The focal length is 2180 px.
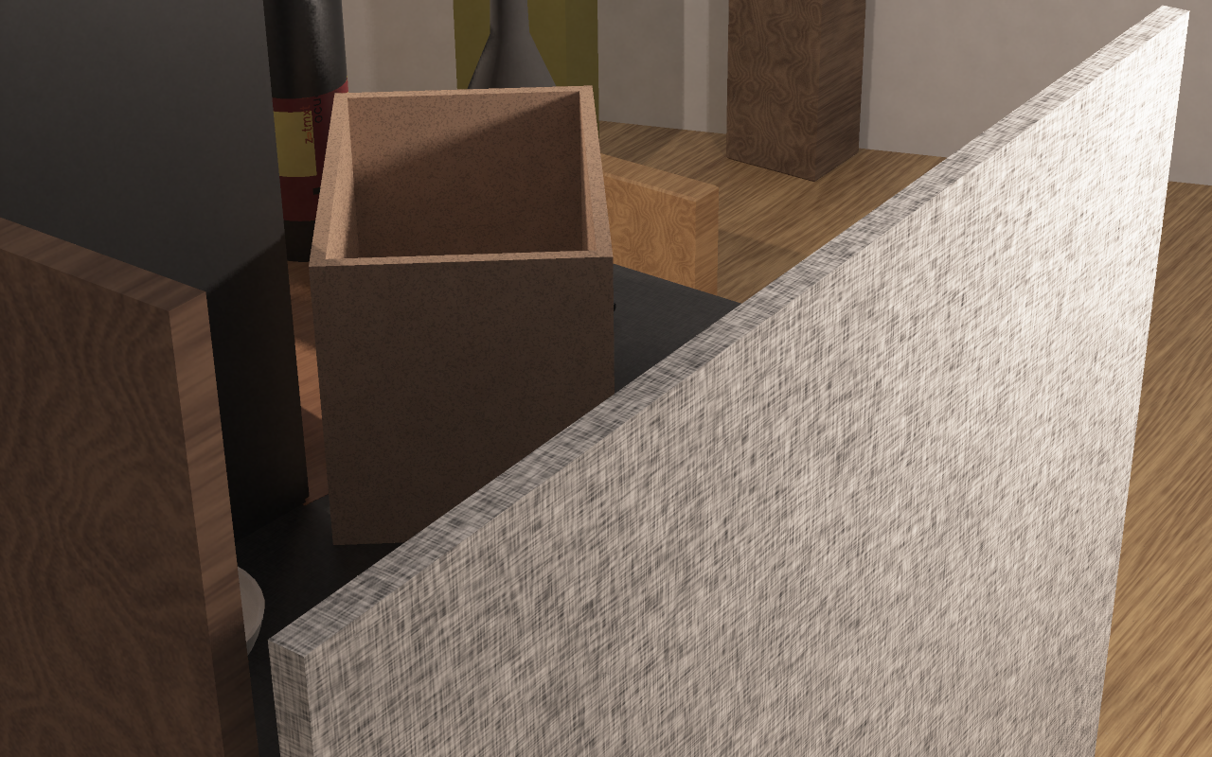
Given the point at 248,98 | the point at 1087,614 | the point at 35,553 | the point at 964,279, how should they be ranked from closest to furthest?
the point at 35,553, the point at 964,279, the point at 248,98, the point at 1087,614

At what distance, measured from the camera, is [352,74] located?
13.993 feet

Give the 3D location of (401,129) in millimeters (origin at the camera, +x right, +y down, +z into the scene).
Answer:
(-160, -194, 1694)

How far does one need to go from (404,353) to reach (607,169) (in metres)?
1.866

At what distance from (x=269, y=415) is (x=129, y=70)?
0.295m

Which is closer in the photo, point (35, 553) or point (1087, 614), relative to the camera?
point (35, 553)

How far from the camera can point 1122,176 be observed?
1.497m

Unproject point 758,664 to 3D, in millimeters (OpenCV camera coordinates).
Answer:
(87, 163, 1237)

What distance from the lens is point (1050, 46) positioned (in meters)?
3.832

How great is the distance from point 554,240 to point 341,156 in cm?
22.0

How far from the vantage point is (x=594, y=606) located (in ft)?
3.482

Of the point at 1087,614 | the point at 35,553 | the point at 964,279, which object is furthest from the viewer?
the point at 1087,614

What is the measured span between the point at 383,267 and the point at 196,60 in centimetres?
18.0

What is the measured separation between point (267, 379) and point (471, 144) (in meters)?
0.295

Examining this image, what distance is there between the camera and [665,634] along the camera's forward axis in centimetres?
113.1

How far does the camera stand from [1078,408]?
1557 mm

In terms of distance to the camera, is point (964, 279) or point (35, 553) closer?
point (35, 553)

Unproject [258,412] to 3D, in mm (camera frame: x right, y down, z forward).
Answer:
(-242, 23, 1517)

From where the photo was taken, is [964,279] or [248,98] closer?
[964,279]

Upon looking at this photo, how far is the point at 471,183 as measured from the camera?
1720mm

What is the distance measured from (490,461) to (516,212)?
0.969ft

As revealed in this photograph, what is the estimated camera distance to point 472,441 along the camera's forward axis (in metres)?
1.499

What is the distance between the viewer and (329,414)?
1.483 meters
